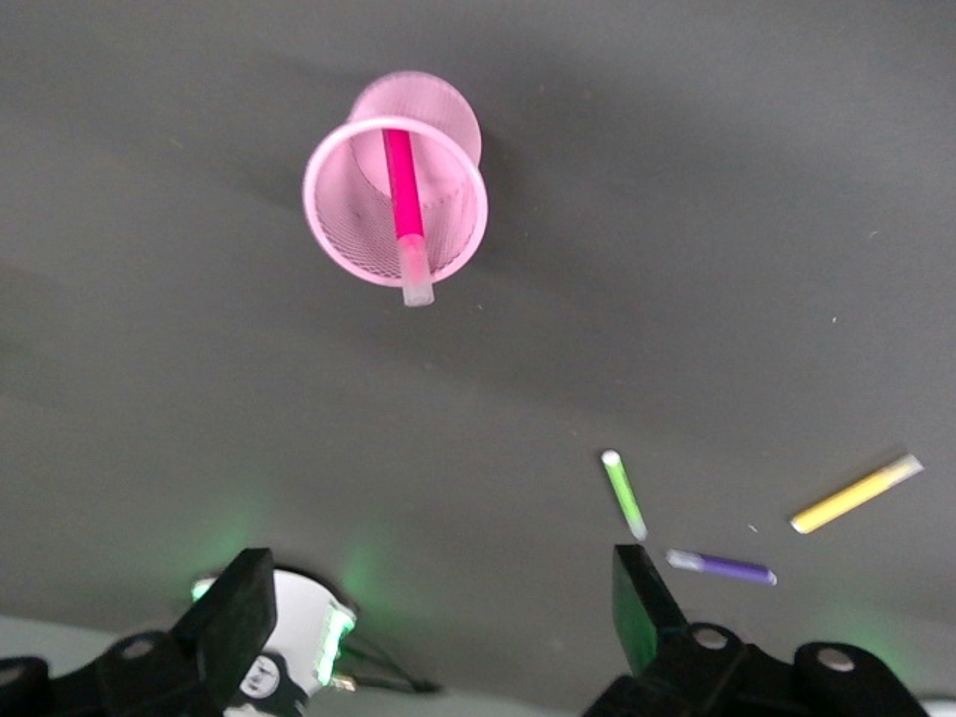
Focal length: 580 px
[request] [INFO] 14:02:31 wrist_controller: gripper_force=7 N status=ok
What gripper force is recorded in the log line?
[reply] The recorded gripper force is 7 N.
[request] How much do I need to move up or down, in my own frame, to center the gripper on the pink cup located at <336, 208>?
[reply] Offset is 13.3 centimetres up.
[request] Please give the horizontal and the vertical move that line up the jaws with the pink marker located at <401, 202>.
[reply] 3.2 centimetres to the left and 13.4 centimetres up in the gripper frame.
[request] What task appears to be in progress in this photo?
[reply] The gripper appears to be placing markers into a mesh cup.
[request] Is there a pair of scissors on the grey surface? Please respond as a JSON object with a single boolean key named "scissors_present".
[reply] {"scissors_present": false}
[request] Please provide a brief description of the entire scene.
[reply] A pink mesh cup holding a pink marker is on a dark grey surface, while green, purple and yellow markers lie loose to the lower right. Two black gripper fingers extend into the view from the bottom edge, and a white device with glowing green lights is visible near the left finger.
